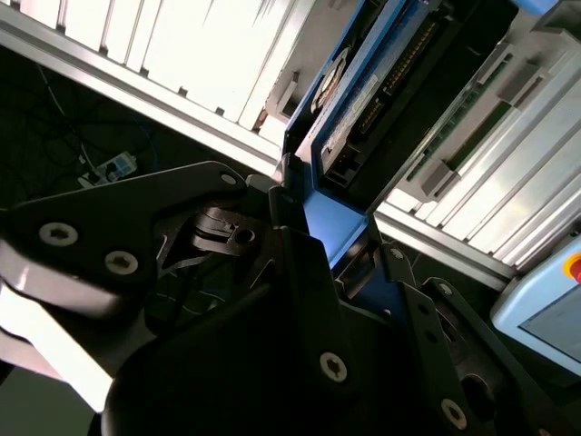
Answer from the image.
What's the distance to pixel (113, 133) from the camera position?
Its depth is about 1249 millimeters.

Could you estimate how much farther pixel (108, 173) is from the camera than pixel (452, 155)?
About 947 millimeters.

Estimate, in the real 3D scene, the distance from pixel (444, 231) to pixel (430, 343).
About 370 millimeters, straight-line.

How far into the scene is pixel (194, 308), counting from the camera?
It's 1605 millimeters away.

Need depth of pixel (322, 231) from the camera.
About 135 millimeters from the camera.

